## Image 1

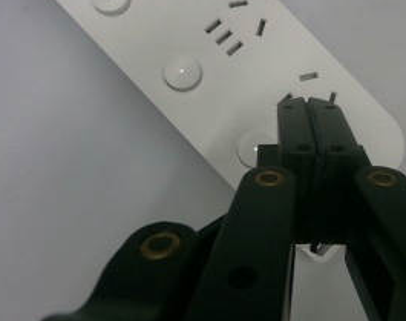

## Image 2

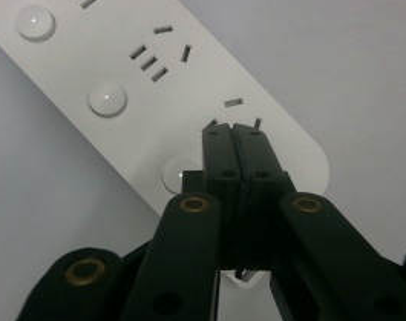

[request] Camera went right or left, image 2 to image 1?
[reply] left
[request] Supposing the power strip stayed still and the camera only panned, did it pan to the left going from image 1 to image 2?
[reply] no
